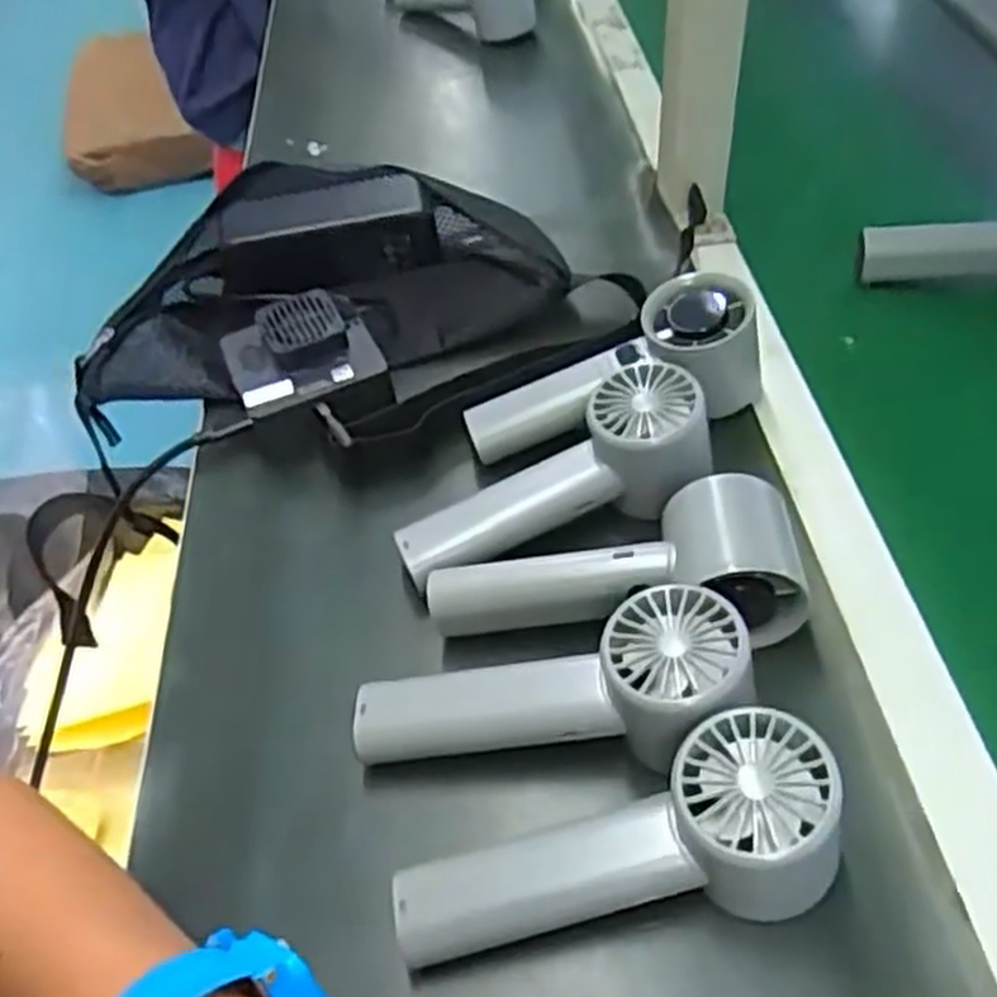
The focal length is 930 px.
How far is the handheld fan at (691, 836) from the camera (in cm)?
32.6
